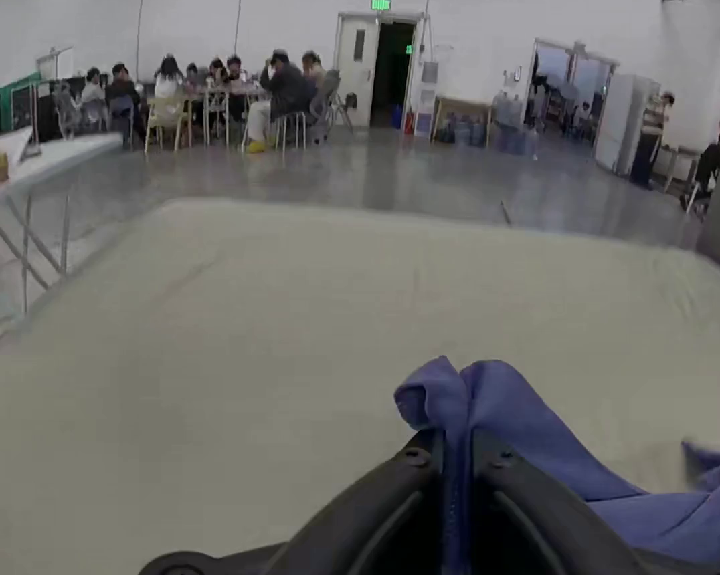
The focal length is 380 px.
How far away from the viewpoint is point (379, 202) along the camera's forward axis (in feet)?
9.48

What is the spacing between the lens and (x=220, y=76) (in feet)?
17.36

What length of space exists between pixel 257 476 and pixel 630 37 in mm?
8307

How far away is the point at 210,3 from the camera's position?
5.73 m

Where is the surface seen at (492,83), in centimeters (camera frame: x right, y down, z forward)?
(219.9, -369.6, 586.2)

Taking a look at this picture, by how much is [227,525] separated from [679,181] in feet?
28.59

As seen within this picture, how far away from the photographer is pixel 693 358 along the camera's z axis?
0.55 metres

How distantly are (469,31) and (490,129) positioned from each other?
6.238 ft

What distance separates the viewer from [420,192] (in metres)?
3.23

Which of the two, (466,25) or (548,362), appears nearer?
(548,362)

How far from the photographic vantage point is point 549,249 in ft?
3.26

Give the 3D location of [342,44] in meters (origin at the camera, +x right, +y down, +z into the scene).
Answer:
(-0.538, -4.324, 6.002)

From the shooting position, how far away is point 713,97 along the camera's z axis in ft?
15.66

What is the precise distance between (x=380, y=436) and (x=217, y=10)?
26.613 ft

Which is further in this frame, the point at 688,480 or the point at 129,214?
the point at 129,214

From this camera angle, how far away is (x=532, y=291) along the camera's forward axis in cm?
78.5

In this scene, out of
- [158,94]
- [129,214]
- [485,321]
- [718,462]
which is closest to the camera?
[718,462]

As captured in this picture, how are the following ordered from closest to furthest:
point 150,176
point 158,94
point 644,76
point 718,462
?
point 718,462
point 150,176
point 158,94
point 644,76

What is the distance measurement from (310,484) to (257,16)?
303.76 inches

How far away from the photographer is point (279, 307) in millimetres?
716

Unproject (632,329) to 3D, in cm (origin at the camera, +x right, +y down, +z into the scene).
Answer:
(55.8, 9.7, 64.4)

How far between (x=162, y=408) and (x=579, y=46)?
25.385 feet
